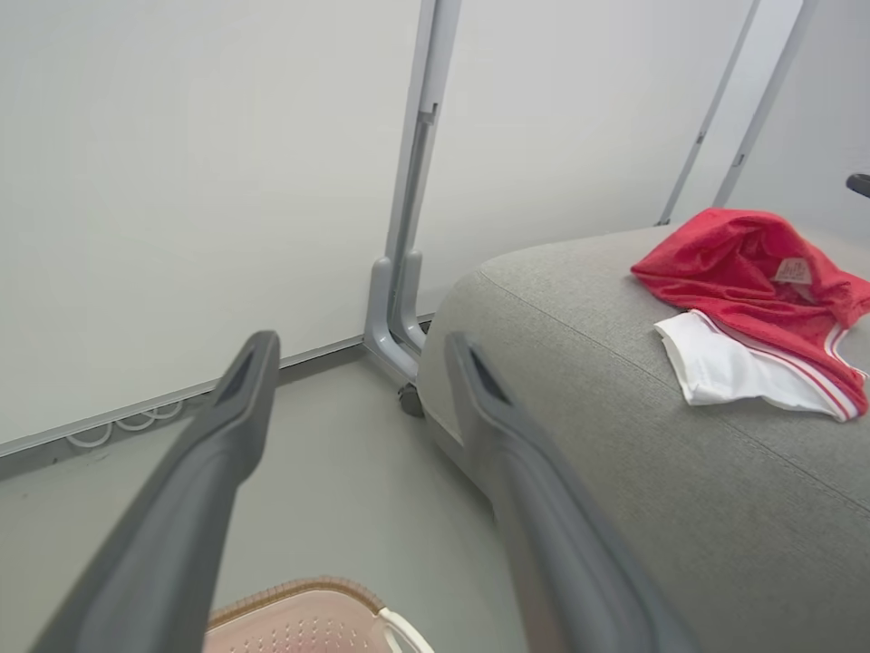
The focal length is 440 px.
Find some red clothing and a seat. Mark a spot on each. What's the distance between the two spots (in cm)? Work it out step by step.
Red clothing: pixel (733, 268), depth ≈ 42.5 cm
Seat: pixel (781, 511), depth ≈ 31.0 cm
Gap across the image ≈ 19.6 cm
Depth gap = 42.5 − 31.0 = 11.5 cm
Straight-line distance = √(gap across the image² + depth gap²) = √(19.6² + 11.5²) = 22.7 cm
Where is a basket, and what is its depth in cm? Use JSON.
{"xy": [318, 615], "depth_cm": 39.3}
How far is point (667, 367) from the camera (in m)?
0.395
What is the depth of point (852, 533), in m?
0.282
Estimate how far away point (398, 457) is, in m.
0.711
